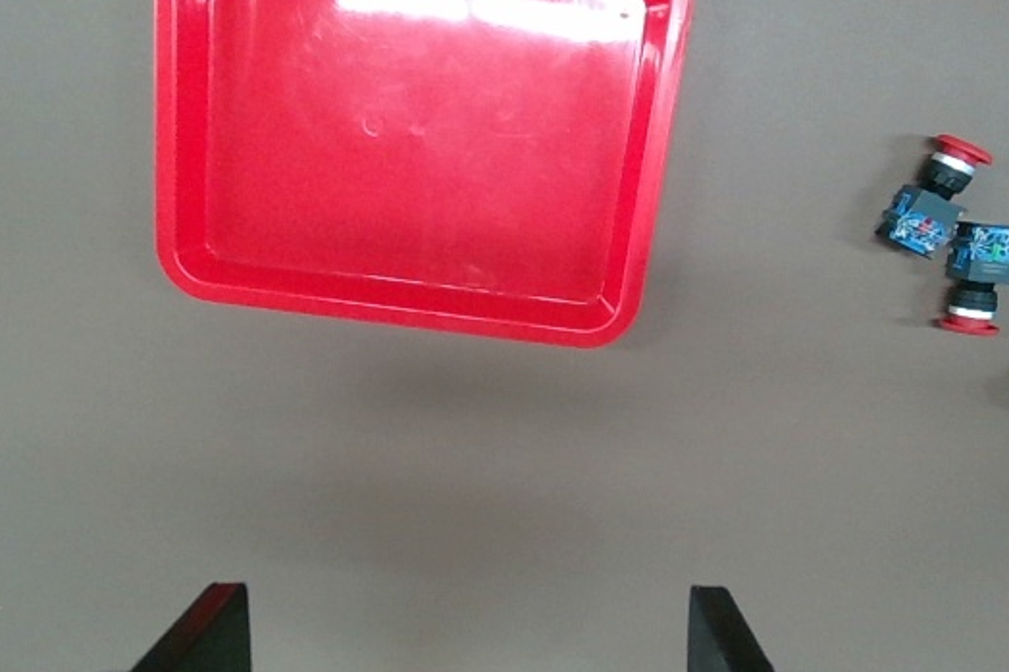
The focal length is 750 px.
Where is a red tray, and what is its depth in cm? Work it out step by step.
Position in the image: (185, 101)
Edges: (157, 82), (666, 150)
Span in the image = sqrt((666 - 157)^2 + (150 - 82)^2) = 514 px
Physical span: about 33.2 cm
Depth = focal length * physical span / span in the image = 750 * 33.2 / 514 = 48.4 cm
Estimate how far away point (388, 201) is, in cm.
52.2
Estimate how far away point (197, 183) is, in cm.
51.2
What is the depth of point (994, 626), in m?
0.622
